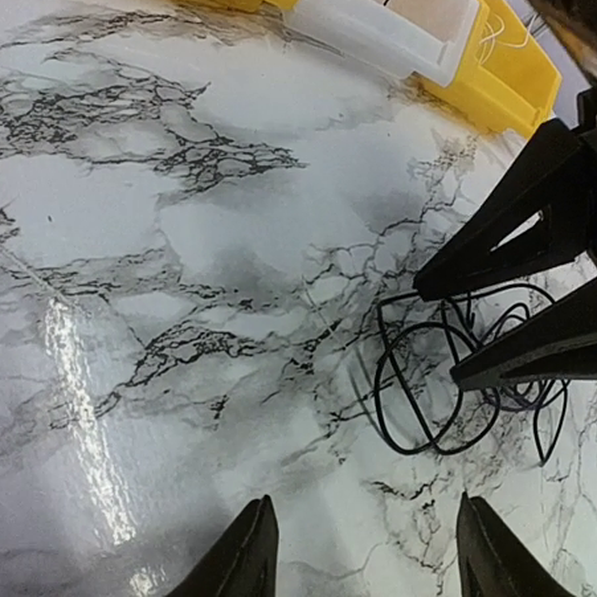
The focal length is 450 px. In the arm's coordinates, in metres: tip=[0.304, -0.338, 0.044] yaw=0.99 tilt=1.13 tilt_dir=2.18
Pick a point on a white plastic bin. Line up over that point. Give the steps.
White plastic bin: pixel (417, 33)
Where the gripper would land: (291, 523)
Gap right in the image ≈ 0.038 m
Gap up in the image ≈ 0.262 m
Image right, in the arm's axes = (cos(yaw), sin(yaw)) = (cos(0.99), sin(0.99)) = (0.549, 0.836)
Image up, in the arm's axes = (-sin(yaw), cos(yaw)) = (-0.836, 0.549)
Move = gap right × image right + gap up × image up = 0.038 × (0.549, 0.836) + 0.262 × (-0.836, 0.549) = (-0.198, 0.176) m
New position = tip + move = (0.304, -0.338) + (-0.198, 0.176) = (0.106, -0.162) m
Distance to move = √((-0.198)² + 0.176²) = 0.265 m
Already lined up (within 0.02 m)? 0.265 ≥ 0.02, so no
